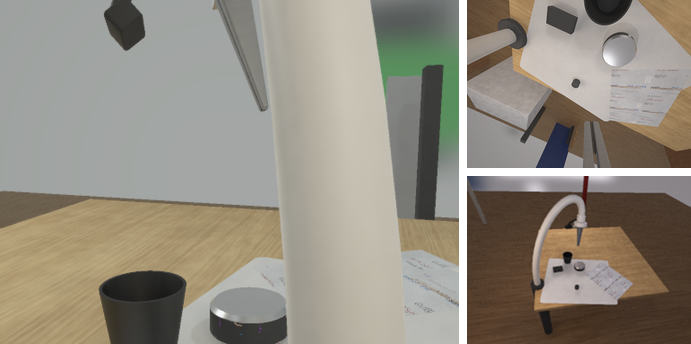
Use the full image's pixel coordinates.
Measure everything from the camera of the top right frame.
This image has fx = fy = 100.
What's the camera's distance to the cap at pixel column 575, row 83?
Roughly 15.0 inches.

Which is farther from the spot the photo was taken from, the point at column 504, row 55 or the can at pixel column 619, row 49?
The point at column 504, row 55 is further away.

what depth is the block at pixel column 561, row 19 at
The camera is 9.9 inches from the block at pixel column 561, row 19.

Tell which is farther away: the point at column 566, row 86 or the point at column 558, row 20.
The point at column 566, row 86 is further away.

